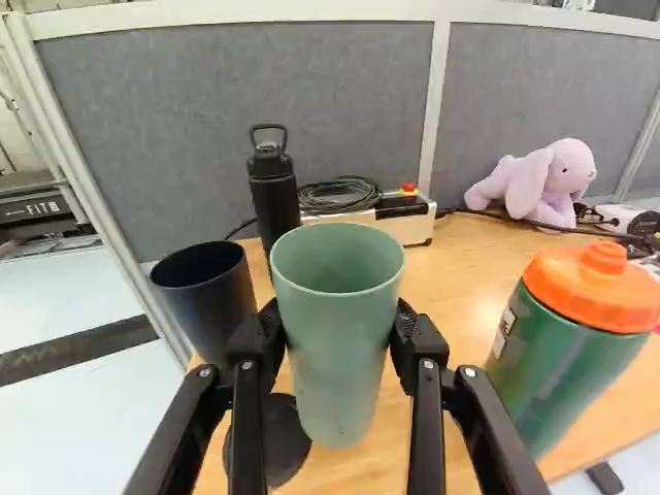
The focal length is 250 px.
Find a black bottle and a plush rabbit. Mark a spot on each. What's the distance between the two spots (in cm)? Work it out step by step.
Black bottle: at (273, 196), depth ≈ 37.3 cm
Plush rabbit: at (541, 184), depth ≈ 55.1 cm
Offset in the image plane ≈ 56.4 cm
Depth offset = 55.1 - 37.3 = 17.8 cm
Distance = √(offset in the image plane² + depth offset²) = √(56.4² + 17.8²) = 59.1 cm
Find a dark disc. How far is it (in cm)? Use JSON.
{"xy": [277, 442], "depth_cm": 25.2}
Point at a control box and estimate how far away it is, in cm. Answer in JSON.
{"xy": [403, 211], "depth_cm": 53.6}
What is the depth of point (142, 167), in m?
0.565
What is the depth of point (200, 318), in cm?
23.6
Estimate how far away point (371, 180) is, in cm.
61.1
